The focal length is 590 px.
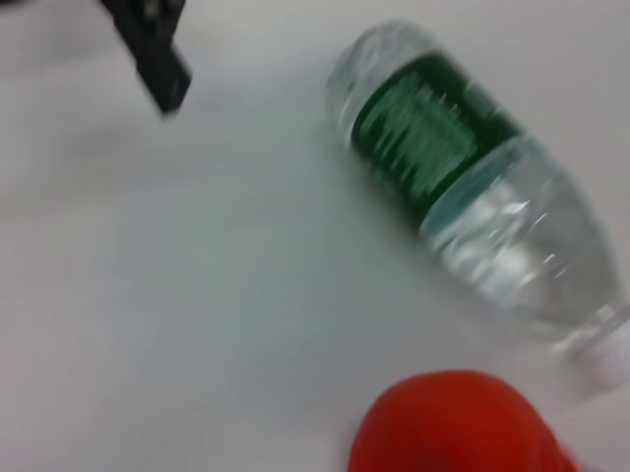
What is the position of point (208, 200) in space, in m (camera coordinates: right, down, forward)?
(-0.055, -0.018, 0.291)

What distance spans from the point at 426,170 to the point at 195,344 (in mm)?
124

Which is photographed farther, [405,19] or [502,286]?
[405,19]

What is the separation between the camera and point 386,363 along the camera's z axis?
0.840 ft

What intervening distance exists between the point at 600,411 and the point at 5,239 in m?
0.274

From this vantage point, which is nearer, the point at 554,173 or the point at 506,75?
the point at 554,173

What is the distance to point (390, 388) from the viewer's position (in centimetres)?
24.9

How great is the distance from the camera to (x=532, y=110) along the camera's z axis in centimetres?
31.5

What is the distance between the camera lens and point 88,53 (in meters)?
0.330

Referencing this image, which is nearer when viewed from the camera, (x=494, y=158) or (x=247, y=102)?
(x=494, y=158)

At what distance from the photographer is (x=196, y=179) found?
296 millimetres

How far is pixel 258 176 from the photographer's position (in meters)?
0.297

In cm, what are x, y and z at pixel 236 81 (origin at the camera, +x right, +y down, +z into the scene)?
(-4.6, -8.4, 32.3)

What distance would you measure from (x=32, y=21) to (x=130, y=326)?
195 mm

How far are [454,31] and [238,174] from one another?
150 mm

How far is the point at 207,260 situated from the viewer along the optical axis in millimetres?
277

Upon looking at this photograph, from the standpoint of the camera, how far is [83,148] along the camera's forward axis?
0.994ft

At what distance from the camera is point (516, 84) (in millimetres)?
323

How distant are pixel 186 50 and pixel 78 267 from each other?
135 millimetres

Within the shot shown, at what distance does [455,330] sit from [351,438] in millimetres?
65

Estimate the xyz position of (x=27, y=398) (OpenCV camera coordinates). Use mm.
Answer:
(-123, 67, 251)
